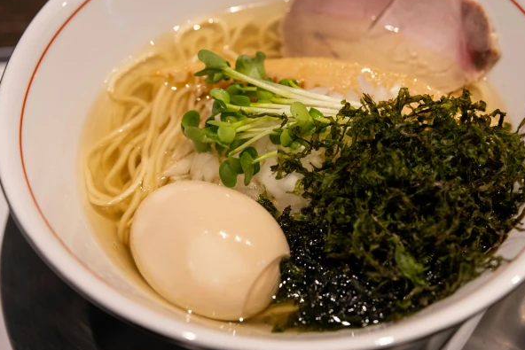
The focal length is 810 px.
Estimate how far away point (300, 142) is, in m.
0.27
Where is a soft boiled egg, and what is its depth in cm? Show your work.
Position in the image: (208, 250)
Edges: (137, 211), (278, 287)
Size in pixels = √((278 − 137)² + (287 − 211)²) = 160 px
Real size ≈ 5.0 cm
Distance from the camera = focal length × real size / size in pixels = 810 × 5.0 / 160 = 25.3 cm
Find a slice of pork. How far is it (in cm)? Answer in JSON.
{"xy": [391, 18], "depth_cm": 32.7}
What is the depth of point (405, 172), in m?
0.24
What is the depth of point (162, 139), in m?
0.32
